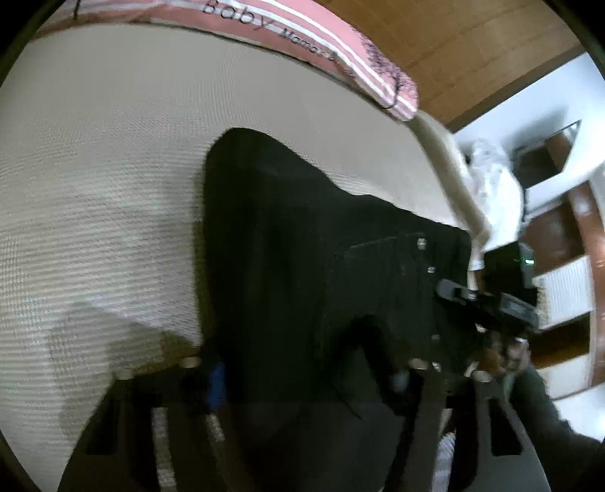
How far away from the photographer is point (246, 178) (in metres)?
0.130

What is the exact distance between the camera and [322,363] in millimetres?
117

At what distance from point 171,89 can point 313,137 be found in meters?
0.152

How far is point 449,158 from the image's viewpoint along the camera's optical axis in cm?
57.1

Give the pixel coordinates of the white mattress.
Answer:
(94, 170)

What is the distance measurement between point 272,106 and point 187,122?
0.320 feet

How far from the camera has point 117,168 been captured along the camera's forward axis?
0.330 feet

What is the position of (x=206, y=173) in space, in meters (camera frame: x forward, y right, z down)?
(0.135, -0.063, -0.053)

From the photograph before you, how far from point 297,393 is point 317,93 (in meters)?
0.338

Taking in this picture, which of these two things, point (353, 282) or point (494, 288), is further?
point (494, 288)

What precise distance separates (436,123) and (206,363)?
0.802 m

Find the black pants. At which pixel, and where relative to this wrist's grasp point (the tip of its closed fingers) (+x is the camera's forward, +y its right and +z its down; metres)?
(302,246), offset (0.002, 0.000, -0.040)

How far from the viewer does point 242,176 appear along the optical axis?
0.426 feet

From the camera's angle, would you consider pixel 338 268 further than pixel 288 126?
No

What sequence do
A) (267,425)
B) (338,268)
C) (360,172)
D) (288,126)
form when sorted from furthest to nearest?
(360,172), (288,126), (338,268), (267,425)

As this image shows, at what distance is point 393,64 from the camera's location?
0.353m

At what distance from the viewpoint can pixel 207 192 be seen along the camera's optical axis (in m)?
0.131

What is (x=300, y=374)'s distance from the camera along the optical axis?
110 millimetres

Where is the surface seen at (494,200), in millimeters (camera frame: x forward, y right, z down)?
(752, 847, -245)
